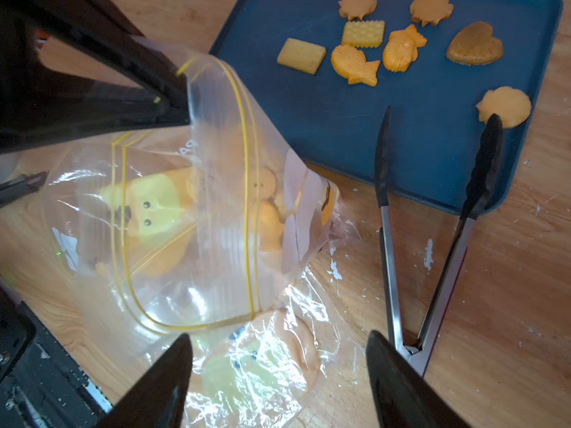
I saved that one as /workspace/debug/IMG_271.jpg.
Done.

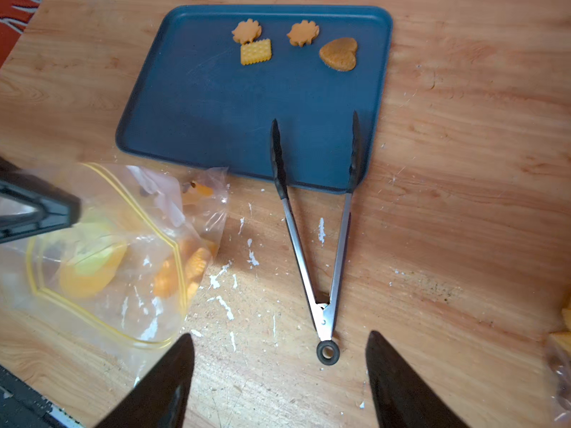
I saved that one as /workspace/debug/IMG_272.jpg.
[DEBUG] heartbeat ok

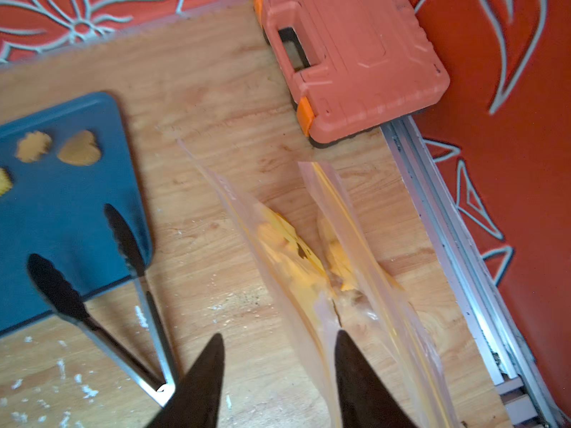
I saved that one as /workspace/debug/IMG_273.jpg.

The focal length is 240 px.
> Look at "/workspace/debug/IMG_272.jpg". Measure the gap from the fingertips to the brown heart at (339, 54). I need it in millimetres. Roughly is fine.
350 millimeters
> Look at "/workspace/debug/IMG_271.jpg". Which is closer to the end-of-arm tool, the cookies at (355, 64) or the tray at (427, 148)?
The tray
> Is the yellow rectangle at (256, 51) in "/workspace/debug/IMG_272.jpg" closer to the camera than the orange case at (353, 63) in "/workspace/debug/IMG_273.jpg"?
No
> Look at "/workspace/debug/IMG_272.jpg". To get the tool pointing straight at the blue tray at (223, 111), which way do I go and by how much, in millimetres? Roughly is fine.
89 millimeters left, then 49 millimeters up
